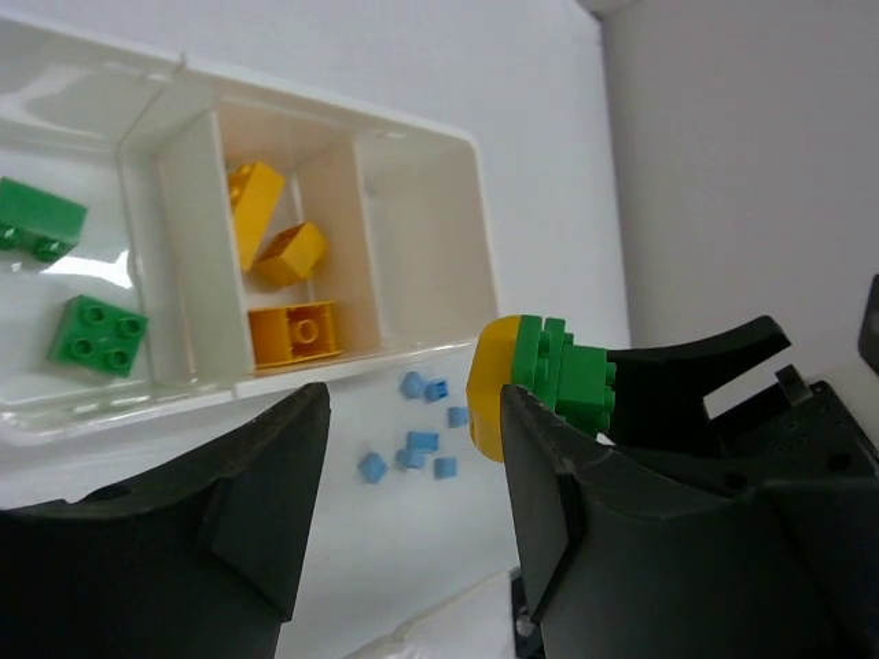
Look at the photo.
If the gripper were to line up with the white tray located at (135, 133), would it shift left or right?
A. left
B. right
A.
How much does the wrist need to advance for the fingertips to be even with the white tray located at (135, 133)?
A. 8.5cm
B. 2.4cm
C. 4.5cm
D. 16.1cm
D.
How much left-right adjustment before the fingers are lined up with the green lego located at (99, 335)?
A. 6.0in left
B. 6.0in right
A.
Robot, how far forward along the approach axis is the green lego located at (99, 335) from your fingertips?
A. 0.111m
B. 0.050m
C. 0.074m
C.
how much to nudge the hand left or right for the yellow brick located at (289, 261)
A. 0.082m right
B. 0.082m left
B.
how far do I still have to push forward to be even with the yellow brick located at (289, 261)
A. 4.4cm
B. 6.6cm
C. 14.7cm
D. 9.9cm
C.
